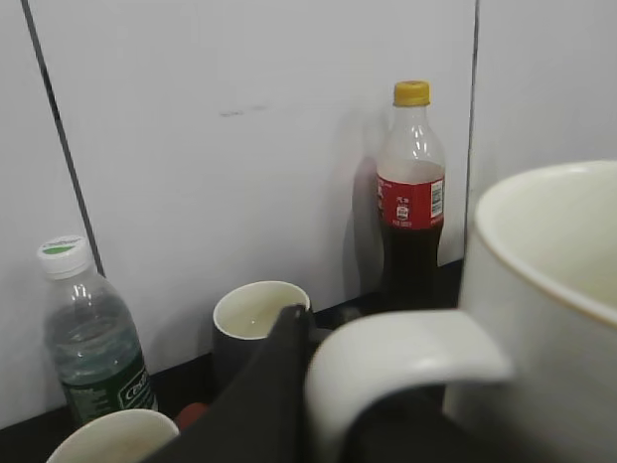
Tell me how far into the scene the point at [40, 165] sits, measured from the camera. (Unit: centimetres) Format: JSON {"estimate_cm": 33.6}
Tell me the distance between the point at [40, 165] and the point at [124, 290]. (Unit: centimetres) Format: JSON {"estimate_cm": 11.7}
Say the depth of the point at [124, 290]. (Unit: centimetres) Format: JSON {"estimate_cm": 39.8}
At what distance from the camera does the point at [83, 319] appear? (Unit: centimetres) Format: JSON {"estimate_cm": 32.4}
